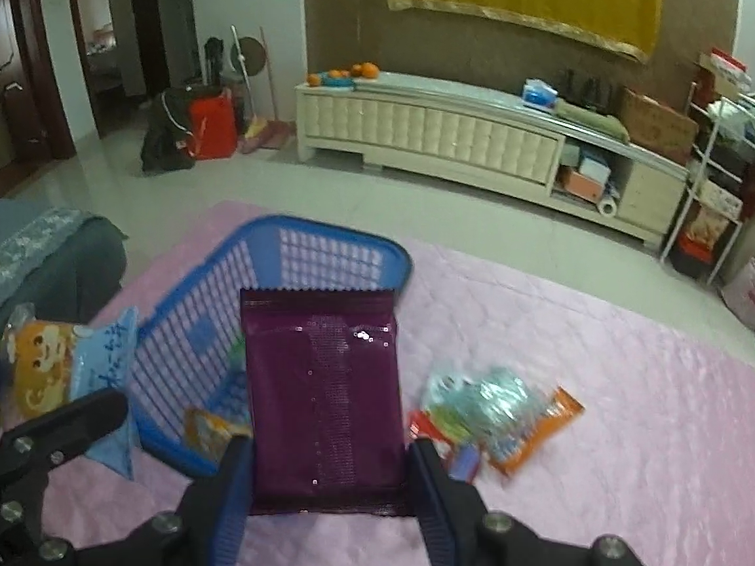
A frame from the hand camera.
Stitching this image onto the left end of a panorama, would the blue plastic lattice basket at (x=181, y=366) sit nearer the stitch line than the far edge?
no

Which image direction, left or right, takes a centred tool toward the blue plastic lattice basket at (x=181, y=366)?
left

